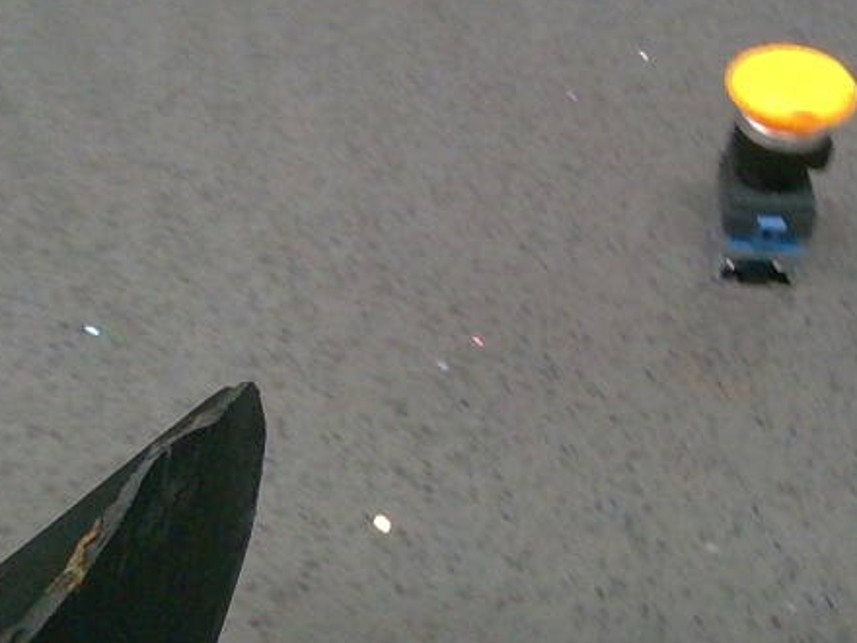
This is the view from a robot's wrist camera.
A stop to keep the yellow button at pixel (787,88) from being dragged toward the gripper should go on which side of the yellow button at pixel (787,88), left or right, in the camera's view?
left

If I add a logo on one half, which half keeps it off the yellow button at pixel (787,88), right or left?
left

